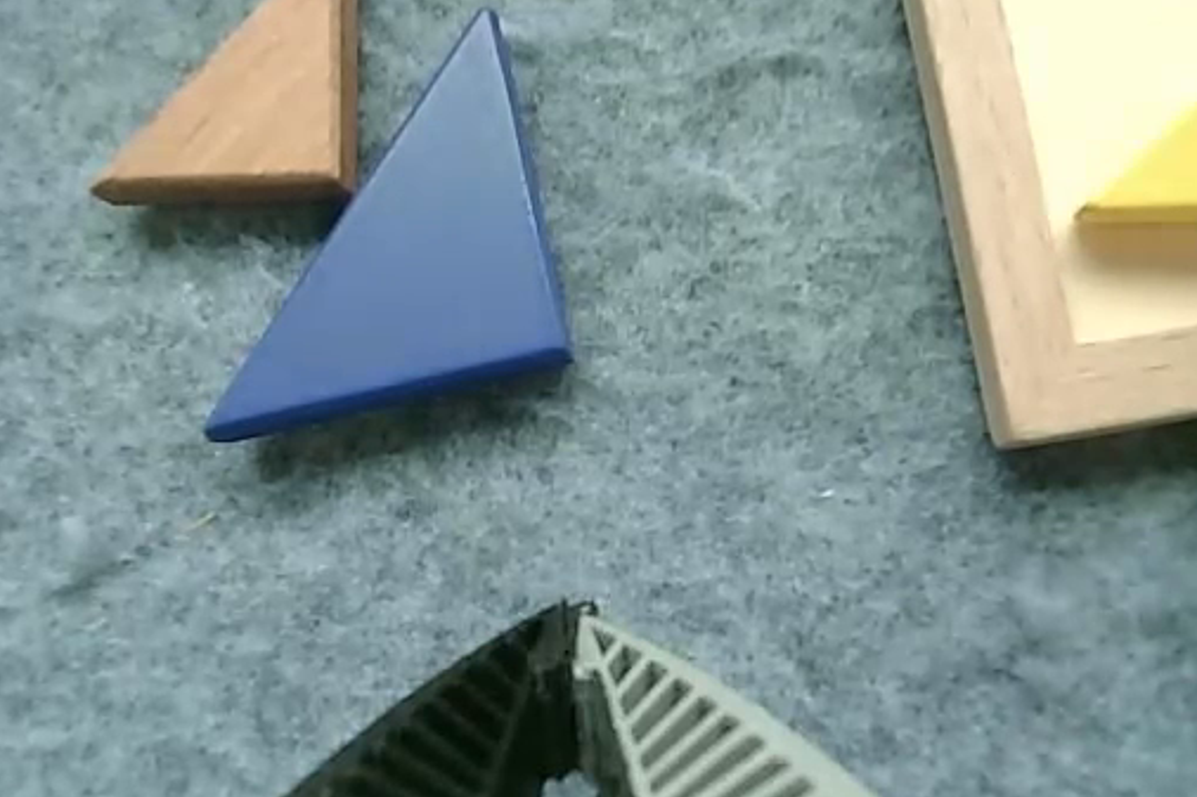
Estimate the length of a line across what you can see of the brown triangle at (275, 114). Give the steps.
Physical size ≈ 2.5 cm
Edge pixels: (213, 55), (353, 188)
Size in the image = √((353 − 213)² + (188 − 55)²) = 193 px
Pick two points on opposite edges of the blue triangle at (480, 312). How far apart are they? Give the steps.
Physical size ≈ 3.4 cm
Edge pixels: (339, 217), (561, 366)
Size in the image = √((561 − 339)² + (366 − 217)²) = 267 px
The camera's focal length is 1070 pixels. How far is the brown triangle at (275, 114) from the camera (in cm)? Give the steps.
Depth = focal length × physical size / size in the image = 1070 × 2.5 / 193 = 13.9 cm
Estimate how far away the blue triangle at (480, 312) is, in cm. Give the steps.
Depth = focal length × physical size / size in the image = 1070 × 3.4 / 267 = 13.6 cm
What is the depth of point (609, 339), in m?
0.140
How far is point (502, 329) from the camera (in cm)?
13.2
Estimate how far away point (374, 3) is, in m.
0.147
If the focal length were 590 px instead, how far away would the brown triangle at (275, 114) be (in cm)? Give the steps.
Depth = focal length × physical size / size in the image = 590 × 2.5 / 193 = 7.6 cm
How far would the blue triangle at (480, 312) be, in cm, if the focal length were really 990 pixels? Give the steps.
Depth = focal length × physical size / size in the image = 990 × 3.4 / 267 = 12.6 cm
